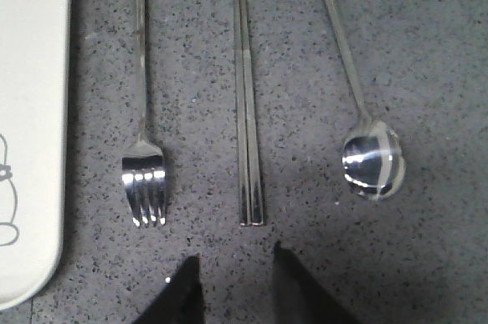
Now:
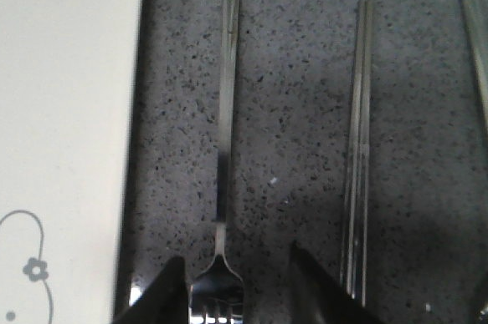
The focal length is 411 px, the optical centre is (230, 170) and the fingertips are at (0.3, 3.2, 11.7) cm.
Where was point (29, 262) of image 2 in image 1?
out of view
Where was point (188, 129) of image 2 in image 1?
[114, 60]
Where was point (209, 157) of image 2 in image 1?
[132, 77]
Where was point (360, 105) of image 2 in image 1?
[240, 25]
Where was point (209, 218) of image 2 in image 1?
[136, 119]
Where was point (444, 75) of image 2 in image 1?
out of view
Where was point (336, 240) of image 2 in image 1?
[234, 121]
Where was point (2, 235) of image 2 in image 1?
out of view
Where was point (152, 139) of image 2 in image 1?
[87, 70]
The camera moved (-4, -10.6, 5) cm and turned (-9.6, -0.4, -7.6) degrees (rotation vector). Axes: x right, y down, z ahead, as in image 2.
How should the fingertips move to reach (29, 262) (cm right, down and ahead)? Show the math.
Same point in image 1: out of view, so can't triangulate
Depth by eye ~ 19.8 cm
Right of the camera = (x - centre x) * depth / focal length = (29 - 230) * 19.8 / 411 = -9.7 cm
Down from the camera = (y - centre y) * depth / focal length = (262 - 170) * 19.8 / 411 = 4.4 cm
From the fingertips = (right, down, depth) - fingertips = (-9.7, 4.4, 19.8) - (0.3, 3.2, 11.7) = (-10.0, 1.2, 8.1) cm
Would closing now pinch that exact spot? no
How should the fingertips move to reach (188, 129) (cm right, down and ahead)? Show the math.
Same point in image 1: (114, 60)
Lens distortion: small
Without the rotation = (114, 60) rotated by (9.6, 0.4, 7.6) degrees = (131, -33)
Shift in y = -33 - 129 = -162 px
Pixels from centre = -33 - 170 = -203 px
Depth = (focal length * move down - pixels from centre * move ahead) / shift = (411 * (-10.6) - (-203) * 5) / (-162) = (-4356.6 - (-1015)) / (-162) = -3341.6 / (-162) = 20.6 cm
Right of the camera = (x - centre x) * depth / focal length = (188 - 230) * 20.6 / 411 = -2.1 cm
Down from the camera = (y - centre y) * depth / focal length = (129 - 170) * 20.6 / 411 = -2.1 cm
From the fingertips = (right, down, depth) - fingertips = (-2.1, -2.1, 20.6) - (0.3, 3.2, 11.7) = (-2.4, -5.3, 8.9) cm
Would closing now pinch that exact spot? no
